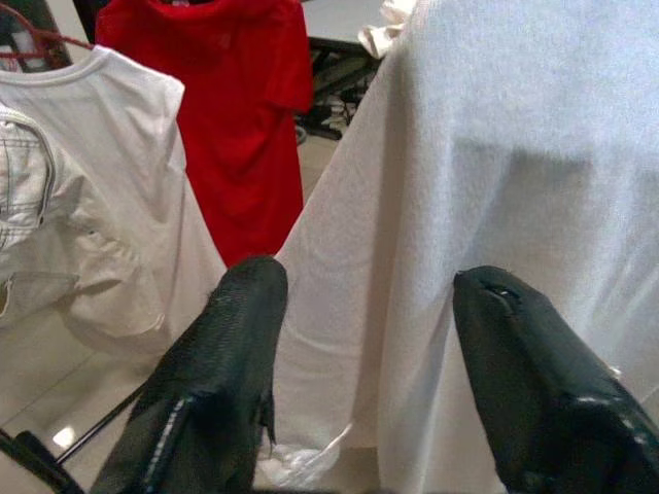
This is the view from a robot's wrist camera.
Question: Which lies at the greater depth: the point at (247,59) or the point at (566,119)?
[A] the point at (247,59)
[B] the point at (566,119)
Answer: [A]

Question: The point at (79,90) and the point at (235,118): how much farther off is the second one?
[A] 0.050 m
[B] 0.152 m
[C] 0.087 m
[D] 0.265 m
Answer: [D]

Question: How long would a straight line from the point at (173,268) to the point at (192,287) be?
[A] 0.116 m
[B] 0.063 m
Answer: [B]

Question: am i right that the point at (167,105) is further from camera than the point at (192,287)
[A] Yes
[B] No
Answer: [B]

